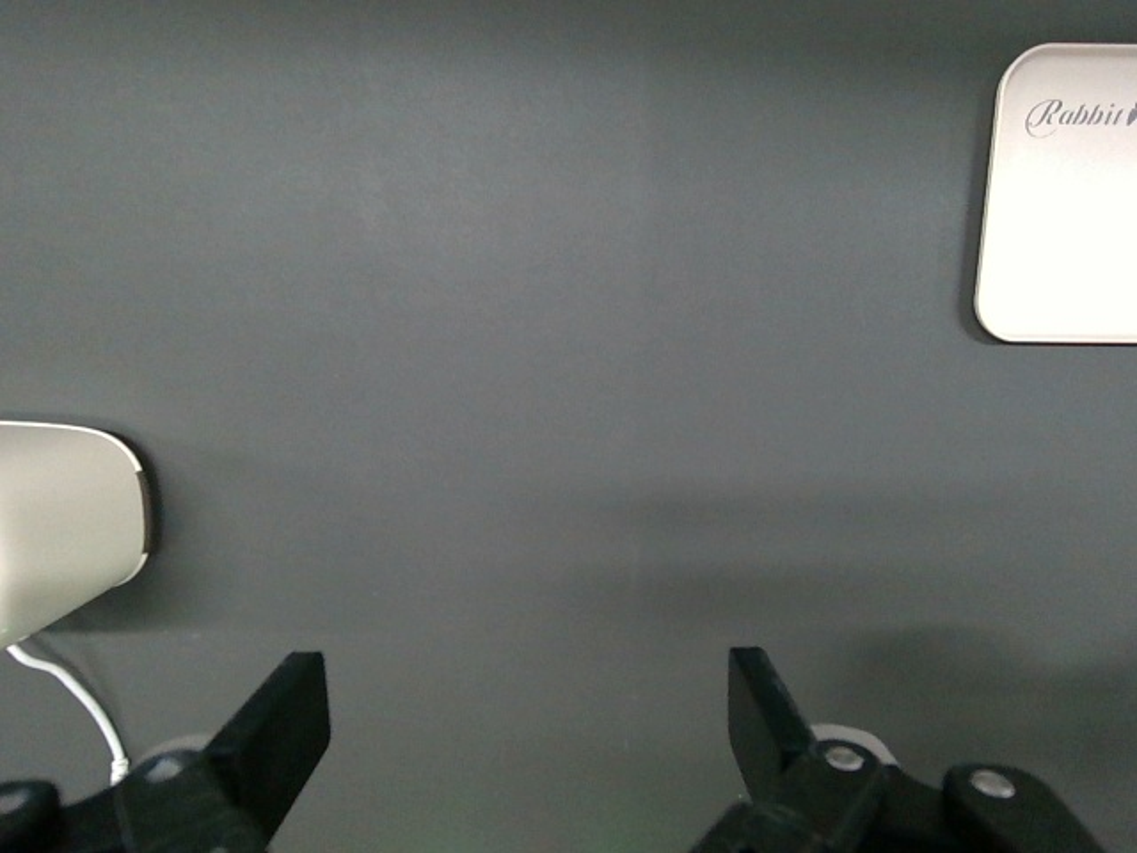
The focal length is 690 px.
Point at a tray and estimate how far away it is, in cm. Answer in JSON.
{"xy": [1065, 214], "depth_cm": 54.2}
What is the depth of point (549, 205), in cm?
54.1
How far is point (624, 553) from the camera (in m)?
0.590
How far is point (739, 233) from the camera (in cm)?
54.5
